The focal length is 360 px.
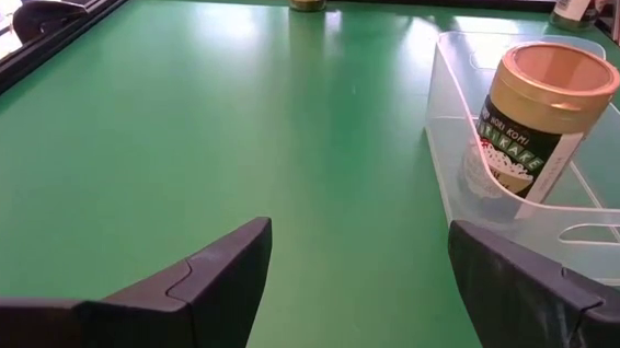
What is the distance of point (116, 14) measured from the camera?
0.51 m

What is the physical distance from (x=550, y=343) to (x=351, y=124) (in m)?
0.28

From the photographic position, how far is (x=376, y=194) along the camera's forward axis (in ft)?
0.89

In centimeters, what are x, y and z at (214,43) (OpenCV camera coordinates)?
(-12.0, -16.4, 45.1)

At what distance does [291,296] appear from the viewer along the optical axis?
0.704 feet

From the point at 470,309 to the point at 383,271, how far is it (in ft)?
0.45

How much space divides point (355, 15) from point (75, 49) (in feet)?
1.20

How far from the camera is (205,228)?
25.0 centimetres

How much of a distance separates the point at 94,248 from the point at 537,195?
0.926 ft

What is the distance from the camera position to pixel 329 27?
0.48 metres

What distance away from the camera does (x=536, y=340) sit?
0.07 metres

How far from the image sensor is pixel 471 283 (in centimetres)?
9.0

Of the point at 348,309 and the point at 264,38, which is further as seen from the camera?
the point at 264,38

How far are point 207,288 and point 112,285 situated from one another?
19.3 cm

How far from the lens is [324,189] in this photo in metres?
0.27

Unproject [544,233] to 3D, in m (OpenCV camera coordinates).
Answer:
(0.117, 0.030, 0.170)

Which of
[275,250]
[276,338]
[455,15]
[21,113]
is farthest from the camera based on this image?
[455,15]

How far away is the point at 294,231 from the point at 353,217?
4.4 centimetres

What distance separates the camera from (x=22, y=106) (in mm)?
355

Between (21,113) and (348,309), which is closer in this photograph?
(348,309)

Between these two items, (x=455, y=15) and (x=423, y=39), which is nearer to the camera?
(x=423, y=39)

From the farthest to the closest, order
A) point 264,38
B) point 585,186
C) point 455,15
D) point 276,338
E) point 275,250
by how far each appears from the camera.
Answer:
point 455,15 > point 264,38 > point 585,186 > point 275,250 > point 276,338

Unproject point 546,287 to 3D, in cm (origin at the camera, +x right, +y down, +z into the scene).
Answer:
(4.4, 2.1, 6.3)
